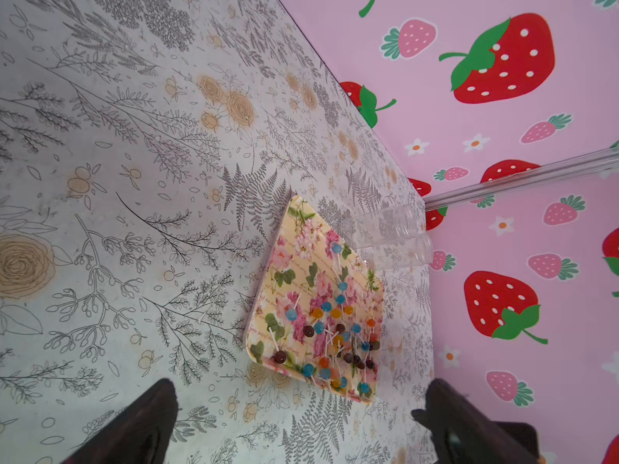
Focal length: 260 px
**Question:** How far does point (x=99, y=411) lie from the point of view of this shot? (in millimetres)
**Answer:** approx. 180 millimeters

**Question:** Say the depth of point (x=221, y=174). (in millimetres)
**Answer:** approx. 291 millimeters

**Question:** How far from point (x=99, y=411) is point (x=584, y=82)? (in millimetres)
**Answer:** approx. 900 millimeters

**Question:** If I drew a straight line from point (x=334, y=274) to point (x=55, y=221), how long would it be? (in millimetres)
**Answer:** approx. 329 millimeters

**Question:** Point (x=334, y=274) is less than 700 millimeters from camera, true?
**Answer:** yes

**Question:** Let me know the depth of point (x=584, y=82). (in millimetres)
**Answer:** approx. 551 millimeters

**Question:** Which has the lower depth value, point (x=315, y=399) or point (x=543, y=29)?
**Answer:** point (x=315, y=399)

